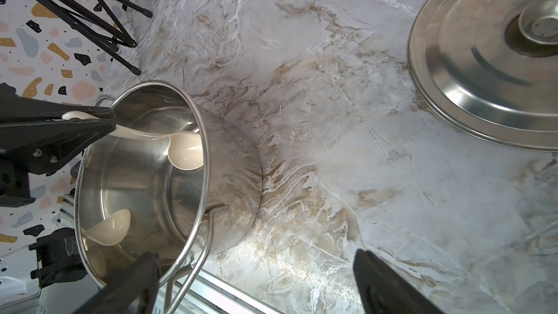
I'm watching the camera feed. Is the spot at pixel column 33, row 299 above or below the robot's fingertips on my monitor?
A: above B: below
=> B
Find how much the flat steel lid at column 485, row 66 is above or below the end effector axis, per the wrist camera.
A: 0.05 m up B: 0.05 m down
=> A
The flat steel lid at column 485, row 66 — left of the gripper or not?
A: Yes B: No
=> B
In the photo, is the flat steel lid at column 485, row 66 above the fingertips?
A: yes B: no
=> A
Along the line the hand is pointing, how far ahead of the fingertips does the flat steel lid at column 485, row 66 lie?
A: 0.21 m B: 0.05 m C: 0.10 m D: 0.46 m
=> A
